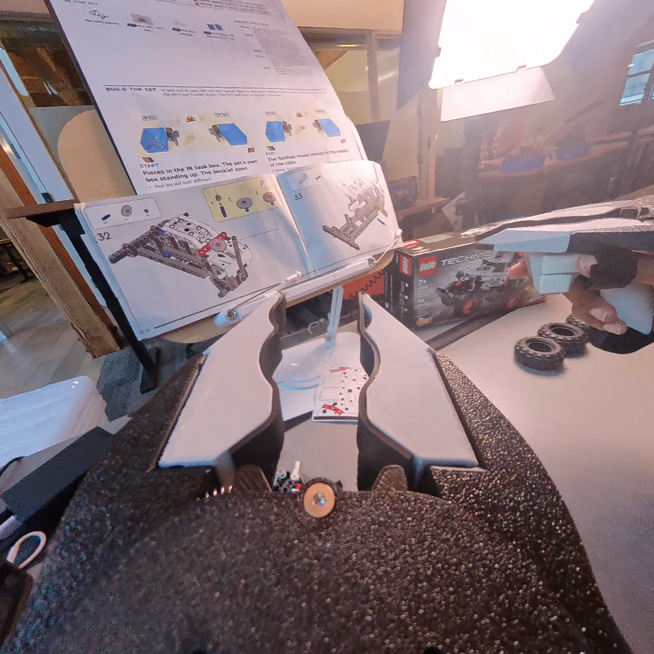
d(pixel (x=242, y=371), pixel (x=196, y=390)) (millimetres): 14
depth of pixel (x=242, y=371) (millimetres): 87
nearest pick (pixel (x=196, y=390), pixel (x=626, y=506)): pixel (x=196, y=390)
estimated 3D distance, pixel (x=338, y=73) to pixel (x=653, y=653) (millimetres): 5083
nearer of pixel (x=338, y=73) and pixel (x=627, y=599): pixel (x=627, y=599)
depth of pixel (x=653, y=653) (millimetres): 161
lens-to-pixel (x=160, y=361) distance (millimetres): 1930
